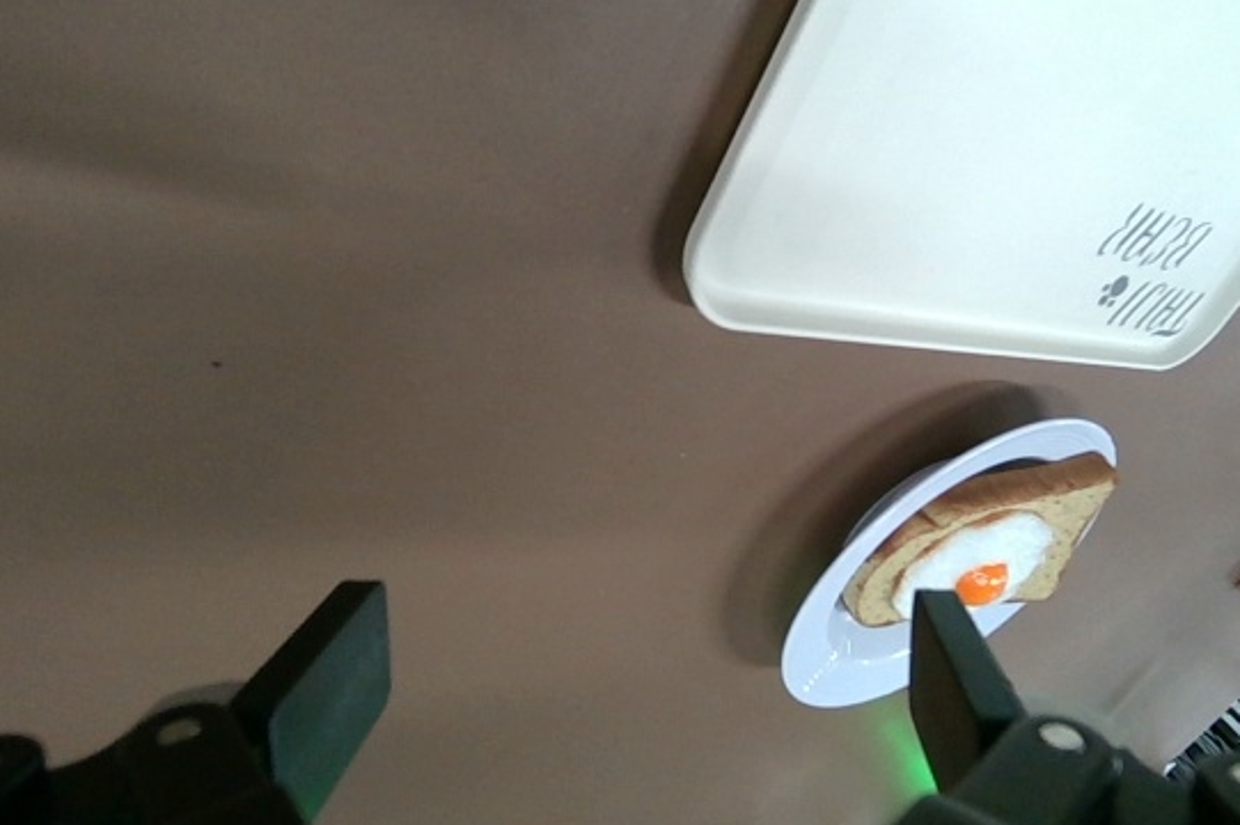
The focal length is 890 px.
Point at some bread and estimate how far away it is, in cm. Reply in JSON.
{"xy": [1062, 496], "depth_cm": 45.9}
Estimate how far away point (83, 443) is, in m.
0.238
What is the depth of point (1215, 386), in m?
0.587
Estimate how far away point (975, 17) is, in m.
0.295
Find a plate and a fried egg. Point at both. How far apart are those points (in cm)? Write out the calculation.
Plate: at (840, 663), depth: about 49.4 cm
Fried egg: at (986, 560), depth: about 46.1 cm
Gap across the image: about 9.8 cm
Depth gap = 49.4 - 46.1 = 3.3 cm
Distance = sqrt(gap across the image^2 + depth gap^2) = sqrt(9.8^2 + 3.3^2) = 10.3 cm
